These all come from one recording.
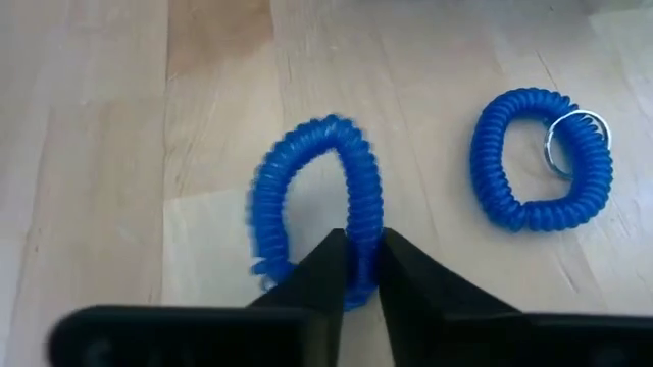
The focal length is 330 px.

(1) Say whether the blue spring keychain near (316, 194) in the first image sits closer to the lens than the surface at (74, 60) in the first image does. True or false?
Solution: true
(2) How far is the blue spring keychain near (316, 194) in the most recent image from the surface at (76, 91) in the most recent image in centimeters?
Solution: 11.2 cm
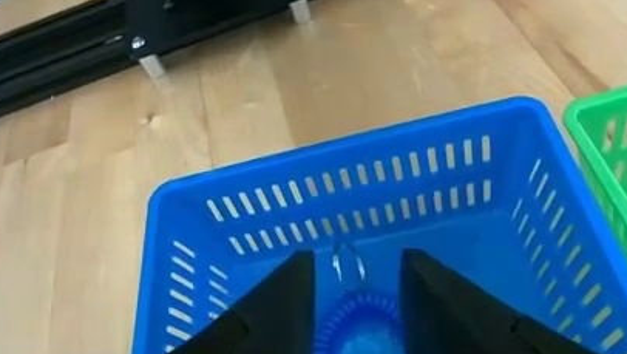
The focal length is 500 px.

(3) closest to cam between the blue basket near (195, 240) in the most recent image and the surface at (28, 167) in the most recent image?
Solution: the blue basket near (195, 240) in the most recent image
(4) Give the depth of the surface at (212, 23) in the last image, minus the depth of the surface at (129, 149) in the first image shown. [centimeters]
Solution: 19.3 cm
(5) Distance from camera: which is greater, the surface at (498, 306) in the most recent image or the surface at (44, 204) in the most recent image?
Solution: the surface at (44, 204) in the most recent image
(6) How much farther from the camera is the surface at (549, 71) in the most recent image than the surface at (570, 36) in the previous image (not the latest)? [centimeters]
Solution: 11.7 cm
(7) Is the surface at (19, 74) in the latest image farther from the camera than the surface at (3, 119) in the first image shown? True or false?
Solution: true
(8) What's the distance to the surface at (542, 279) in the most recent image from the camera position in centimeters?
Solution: 18.7 cm
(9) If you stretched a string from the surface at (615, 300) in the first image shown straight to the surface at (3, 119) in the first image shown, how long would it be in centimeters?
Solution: 23.4 cm
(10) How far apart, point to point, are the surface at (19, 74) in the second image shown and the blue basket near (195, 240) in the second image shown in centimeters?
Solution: 23.4 cm
